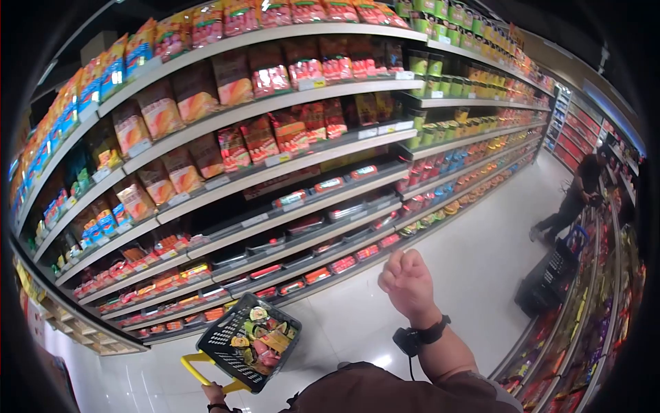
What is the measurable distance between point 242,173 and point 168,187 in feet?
0.99

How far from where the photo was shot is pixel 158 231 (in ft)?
2.25

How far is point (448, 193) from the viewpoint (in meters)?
1.56

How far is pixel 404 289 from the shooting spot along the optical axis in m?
0.30

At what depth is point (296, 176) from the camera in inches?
38.58

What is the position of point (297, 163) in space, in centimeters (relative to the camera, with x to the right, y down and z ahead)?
(-11.4, -16.7, 73.3)

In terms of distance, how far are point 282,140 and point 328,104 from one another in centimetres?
24.5

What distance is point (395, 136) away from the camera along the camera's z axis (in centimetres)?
85.5

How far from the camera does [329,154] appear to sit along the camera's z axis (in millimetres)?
758

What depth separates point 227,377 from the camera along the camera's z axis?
592 millimetres

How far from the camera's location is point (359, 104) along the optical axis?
859mm

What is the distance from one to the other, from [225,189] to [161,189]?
0.887ft

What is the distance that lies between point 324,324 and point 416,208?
41.01 inches

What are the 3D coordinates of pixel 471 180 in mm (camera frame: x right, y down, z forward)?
(1318, -283, 1636)

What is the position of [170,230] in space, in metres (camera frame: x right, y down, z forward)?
(-0.678, 0.080, 0.716)

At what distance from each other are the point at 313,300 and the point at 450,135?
56.65 inches

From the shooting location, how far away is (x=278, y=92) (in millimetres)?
567
